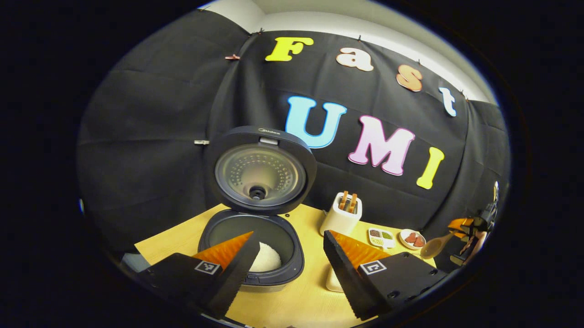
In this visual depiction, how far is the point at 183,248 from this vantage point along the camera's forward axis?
28.4 centimetres

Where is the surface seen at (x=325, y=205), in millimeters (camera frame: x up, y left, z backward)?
(-253, -198, -810)

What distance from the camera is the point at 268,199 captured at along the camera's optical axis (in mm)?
362

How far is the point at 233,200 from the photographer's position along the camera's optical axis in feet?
1.13

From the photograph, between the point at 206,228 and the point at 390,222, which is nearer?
the point at 206,228

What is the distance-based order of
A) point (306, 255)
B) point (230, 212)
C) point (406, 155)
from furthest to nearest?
point (406, 155) > point (306, 255) > point (230, 212)

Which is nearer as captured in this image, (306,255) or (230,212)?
(230,212)

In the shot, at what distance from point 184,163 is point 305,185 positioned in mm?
783

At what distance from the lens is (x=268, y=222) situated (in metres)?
0.36

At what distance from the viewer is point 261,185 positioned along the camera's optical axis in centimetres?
33.9

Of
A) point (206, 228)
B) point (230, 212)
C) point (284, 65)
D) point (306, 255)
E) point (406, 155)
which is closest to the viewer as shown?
point (206, 228)

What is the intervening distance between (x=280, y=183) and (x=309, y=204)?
550mm

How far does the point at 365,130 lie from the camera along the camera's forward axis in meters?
0.70

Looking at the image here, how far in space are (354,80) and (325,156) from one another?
558 millimetres

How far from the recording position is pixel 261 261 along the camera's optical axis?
0.998ft

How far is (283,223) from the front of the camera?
0.37 m

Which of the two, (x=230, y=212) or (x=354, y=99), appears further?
(x=354, y=99)

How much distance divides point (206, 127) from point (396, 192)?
128.3 centimetres

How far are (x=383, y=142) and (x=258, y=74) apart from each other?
3.017ft

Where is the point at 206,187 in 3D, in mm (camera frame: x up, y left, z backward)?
(-165, 606, -908)

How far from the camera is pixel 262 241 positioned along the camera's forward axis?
37.5 cm

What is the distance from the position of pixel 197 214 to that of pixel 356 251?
3.710 feet

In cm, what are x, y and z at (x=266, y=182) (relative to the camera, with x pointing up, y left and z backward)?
(-4.1, 5.9, -33.5)
